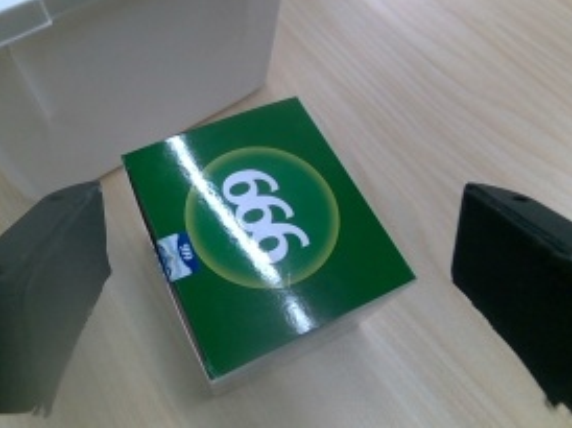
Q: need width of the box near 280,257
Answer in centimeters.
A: 7.2
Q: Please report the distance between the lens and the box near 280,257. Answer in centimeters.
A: 14.9
